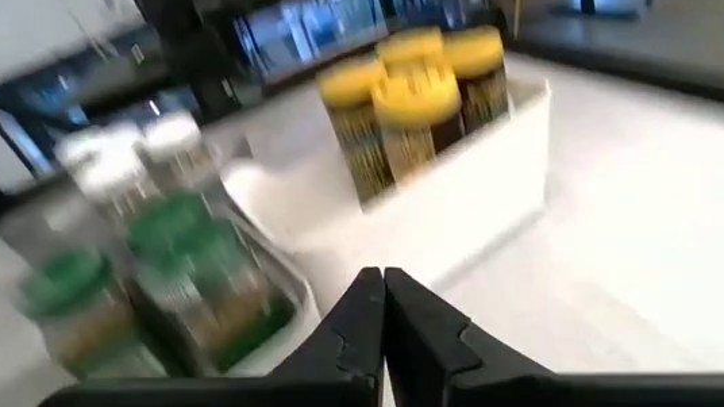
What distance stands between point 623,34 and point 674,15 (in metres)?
0.312

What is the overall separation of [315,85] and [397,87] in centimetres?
48.8

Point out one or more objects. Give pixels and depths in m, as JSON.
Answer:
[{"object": "green jars", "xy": [174, 264], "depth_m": 0.174}]

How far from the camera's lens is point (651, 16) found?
276.8 centimetres

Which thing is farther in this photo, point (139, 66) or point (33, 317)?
point (139, 66)

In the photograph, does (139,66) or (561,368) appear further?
(139,66)

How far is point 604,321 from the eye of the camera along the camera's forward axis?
0.225m

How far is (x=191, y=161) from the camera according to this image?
13.20 inches

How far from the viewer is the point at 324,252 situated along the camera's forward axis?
0.689ft

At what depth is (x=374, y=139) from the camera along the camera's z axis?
30.7 cm

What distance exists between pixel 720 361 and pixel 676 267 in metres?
0.059

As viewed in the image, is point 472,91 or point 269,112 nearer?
point 472,91

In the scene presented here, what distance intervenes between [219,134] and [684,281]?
58.3cm

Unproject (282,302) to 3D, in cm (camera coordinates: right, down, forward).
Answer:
(-3.7, 4.6, 20.3)

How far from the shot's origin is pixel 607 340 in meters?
0.217

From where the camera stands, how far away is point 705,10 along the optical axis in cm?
259.7

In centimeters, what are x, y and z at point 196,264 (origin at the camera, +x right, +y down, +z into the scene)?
(-6.6, 2.4, 17.2)

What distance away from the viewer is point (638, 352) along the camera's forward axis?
20.8 cm
